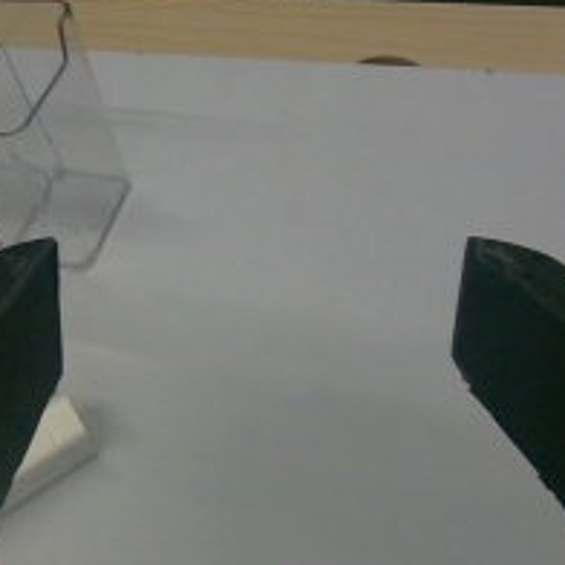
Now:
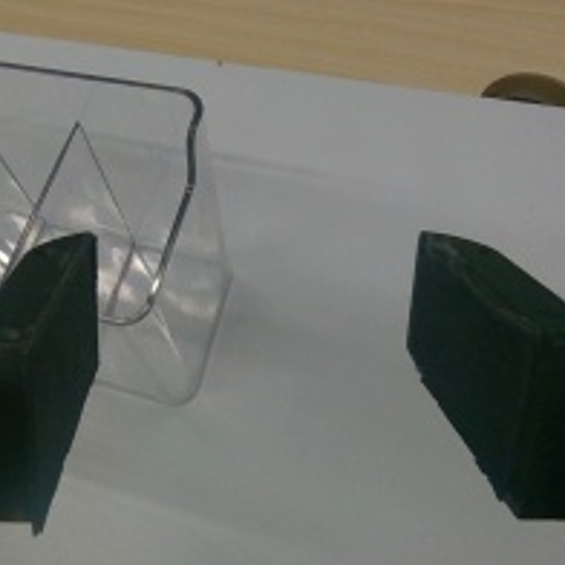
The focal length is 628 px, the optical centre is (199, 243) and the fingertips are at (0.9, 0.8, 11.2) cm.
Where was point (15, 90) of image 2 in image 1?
out of view
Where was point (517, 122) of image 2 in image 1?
[359, 77]
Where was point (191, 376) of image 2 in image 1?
[89, 251]
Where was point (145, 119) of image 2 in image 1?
[36, 24]
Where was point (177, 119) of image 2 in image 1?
[52, 18]
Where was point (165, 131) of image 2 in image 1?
[47, 28]
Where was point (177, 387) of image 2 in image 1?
[76, 259]
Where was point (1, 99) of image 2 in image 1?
out of view
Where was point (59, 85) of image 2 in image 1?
out of view
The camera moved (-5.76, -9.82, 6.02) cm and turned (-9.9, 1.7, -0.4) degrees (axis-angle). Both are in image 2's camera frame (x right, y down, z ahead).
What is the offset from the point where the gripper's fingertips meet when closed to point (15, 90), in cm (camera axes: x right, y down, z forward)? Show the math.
Same point in image 1: out of view, so can't triangulate
Depth by eye ≈ 18.7 cm
Right of the camera = (x - centre x) · depth / focal length = (15 - 199) · 18.7 / 628 = -5.5 cm
Down from the camera = (y - centre y) · depth / focal length = (90 - 243) · 18.7 / 628 = -4.6 cm
From the fingertips = (right, down, depth) - fingertips = (-5.5, -4.6, 18.7) - (0.9, 0.8, 11.2) = (-6.4, -5.4, 7.5) cm
Between the fingers? no
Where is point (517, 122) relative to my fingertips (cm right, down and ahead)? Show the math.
Same point in image 1: (359, 77)
Lens distortion: small
Without the rotation = (359, 77) rotated by (9.9, -1.7, 0.4) degrees = (350, -43)
Parallax in x = 350 - 517 = -167 px
Pixels from centre = 350 - 199 = 151 px
Depth = (focal length · move right - pixels from centre · move ahead) / parallax = (628 · (-5.76) - 151 · 6.02) / (-167) = (-3617.28 - 909.02) / (-167) = -4526.3 / (-167) = 27.1 cm
Right of the camera = (x - centre x) · depth / focal length = (517 - 199) · 27.1 / 628 = 13.7 cm
Down from the camera = (y - centre y) · depth / focal length = (122 - 243) · 27.1 / 628 = -5.2 cm
From the fingertips = (right, down, depth) - fingertips = (13.7, -5.2, 27.1) - (0.9, 0.8, 11.2) = (12.8, -6.0, 15.9) cm
Between the fingers? no
